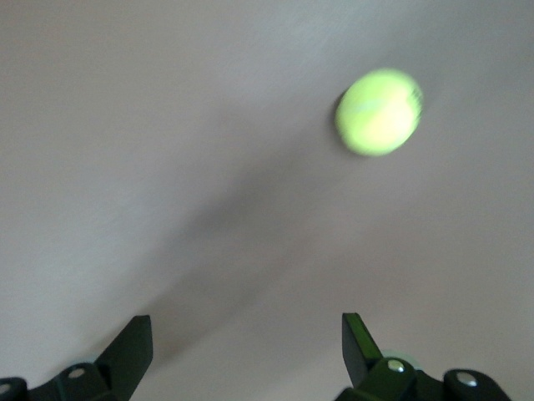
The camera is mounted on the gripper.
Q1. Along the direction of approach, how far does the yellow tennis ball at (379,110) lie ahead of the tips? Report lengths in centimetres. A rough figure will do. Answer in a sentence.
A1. The forward distance from the fingertips along the gripper's axis to the yellow tennis ball at (379,110) is 11 centimetres.

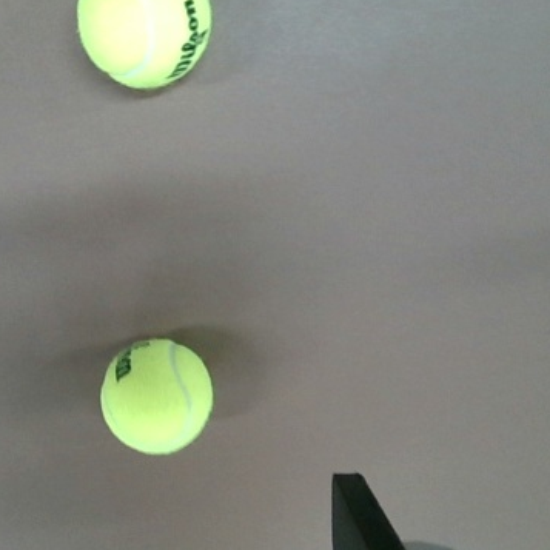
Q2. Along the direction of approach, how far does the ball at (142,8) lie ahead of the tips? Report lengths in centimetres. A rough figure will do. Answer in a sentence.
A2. The forward distance from the fingertips along the gripper's axis to the ball at (142,8) is 13 centimetres.

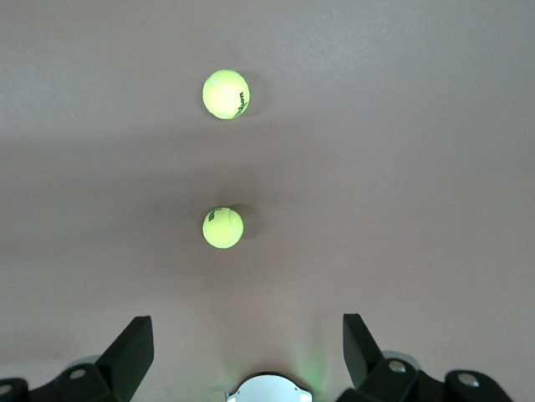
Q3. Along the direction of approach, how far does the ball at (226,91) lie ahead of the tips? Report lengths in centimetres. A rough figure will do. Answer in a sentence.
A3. The forward distance from the fingertips along the gripper's axis to the ball at (226,91) is 30 centimetres.

